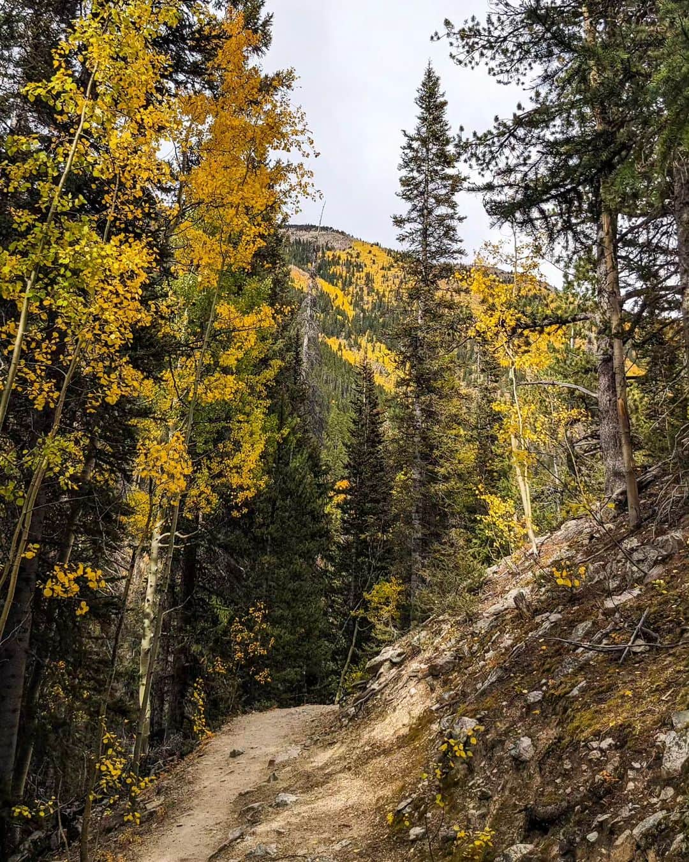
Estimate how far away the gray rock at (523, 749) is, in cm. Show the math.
Opposite edges: (522, 736), (522, 762)
True size ≈ 23.1 cm
Size in the image = 762 - 736 = 26 px
Focal length ≈ 500 px
Distance from the camera = focal length · true size / size in the image = 500 · 23.1 / 26 = 444.2 cm
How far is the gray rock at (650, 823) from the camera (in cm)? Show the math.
Opposite edges: (633, 836), (667, 812)
True size ≈ 23.9 cm
Size in the image = √((667 - 633)² + (836 - 812)²) = 42 px
Distance from the camera = focal length · true size / size in the image = 500 · 23.9 / 42 = 284.5 cm
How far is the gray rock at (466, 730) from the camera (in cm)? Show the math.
Opposite edges: (474, 718), (455, 738)
True size ≈ 29.0 cm
Size in the image = √((474 - 455)² + (738 - 718)²) = 28 px
Distance from the camera = focal length · true size / size in the image = 500 · 29.0 / 28 = 517.9 cm
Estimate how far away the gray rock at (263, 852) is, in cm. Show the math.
Opposite edges: (245, 854), (277, 850)
True size ≈ 34.3 cm
Size in the image = √((277 - 245)² + (854 - 850)²) = 32 px
Distance from the camera = focal length · true size / size in the image = 500 · 34.3 / 32 = 535.9 cm
